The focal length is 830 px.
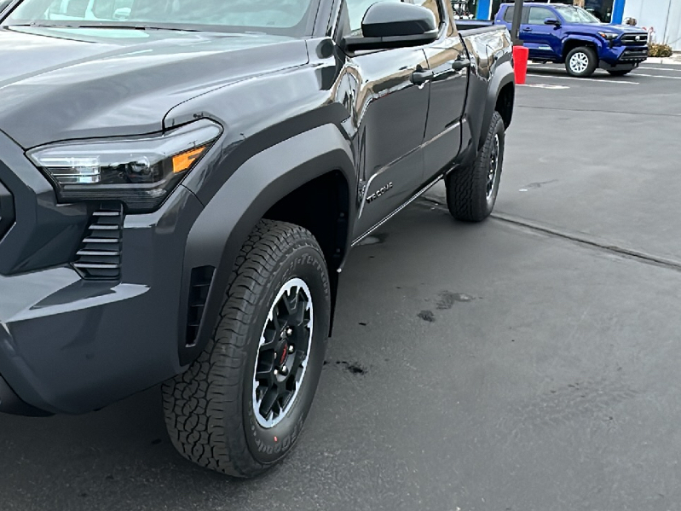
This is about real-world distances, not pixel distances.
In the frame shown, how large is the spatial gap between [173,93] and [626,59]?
65.9 ft

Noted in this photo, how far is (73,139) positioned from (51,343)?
52 cm

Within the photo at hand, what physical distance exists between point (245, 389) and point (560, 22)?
2060 cm

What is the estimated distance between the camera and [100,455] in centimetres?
279

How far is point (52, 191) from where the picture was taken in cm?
198

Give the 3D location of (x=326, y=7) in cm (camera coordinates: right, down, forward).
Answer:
(-6, -97, 327)

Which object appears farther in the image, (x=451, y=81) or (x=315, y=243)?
(x=451, y=81)

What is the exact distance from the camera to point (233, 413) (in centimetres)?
243

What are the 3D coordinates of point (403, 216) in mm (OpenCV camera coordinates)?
(460, -297, 6402)

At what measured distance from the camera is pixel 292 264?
264cm

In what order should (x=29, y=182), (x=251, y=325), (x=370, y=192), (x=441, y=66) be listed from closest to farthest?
(x=29, y=182)
(x=251, y=325)
(x=370, y=192)
(x=441, y=66)

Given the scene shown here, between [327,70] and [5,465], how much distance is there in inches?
69.3

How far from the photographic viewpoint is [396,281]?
482 cm

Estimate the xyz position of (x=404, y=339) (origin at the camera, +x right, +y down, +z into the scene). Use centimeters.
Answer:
(29, 39, 401)

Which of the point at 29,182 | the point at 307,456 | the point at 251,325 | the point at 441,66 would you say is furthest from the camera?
the point at 441,66

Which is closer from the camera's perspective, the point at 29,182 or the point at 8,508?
the point at 29,182

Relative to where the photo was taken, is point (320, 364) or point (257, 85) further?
point (320, 364)

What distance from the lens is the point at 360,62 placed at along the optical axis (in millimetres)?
3342

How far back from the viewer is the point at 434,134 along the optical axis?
14.5 feet

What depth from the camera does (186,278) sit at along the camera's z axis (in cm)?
217

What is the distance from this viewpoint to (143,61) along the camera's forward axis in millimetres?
2485

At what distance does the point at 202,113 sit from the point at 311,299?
883 mm

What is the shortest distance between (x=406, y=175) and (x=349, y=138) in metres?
1.00
